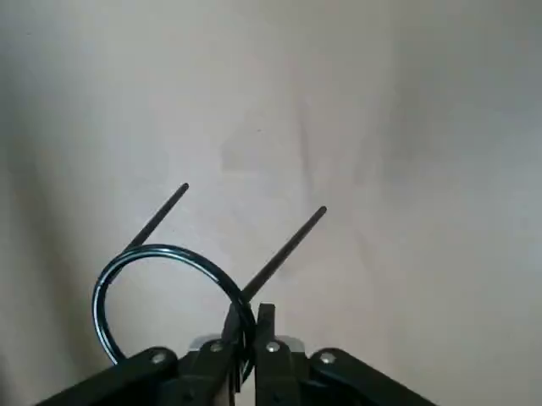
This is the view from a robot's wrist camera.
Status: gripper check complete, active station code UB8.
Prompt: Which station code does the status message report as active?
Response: The active station code is UB8.

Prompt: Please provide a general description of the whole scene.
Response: A black mechanical assembly with visible screws extends up from the bottom edge, with two thin dark rods pointing up and to the right. A glossy dark loop of cable or tubing curves out on its left side. Behind it is a mostly empty, pale surface with soft shadows.

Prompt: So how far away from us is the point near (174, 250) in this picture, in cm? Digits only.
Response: 13.4

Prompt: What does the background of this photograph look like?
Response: The background is a plain, pale beige-grey surface with soft shadows and faint marks.

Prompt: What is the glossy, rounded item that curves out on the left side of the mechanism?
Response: It appears to be a loop of dark cable or tubing.

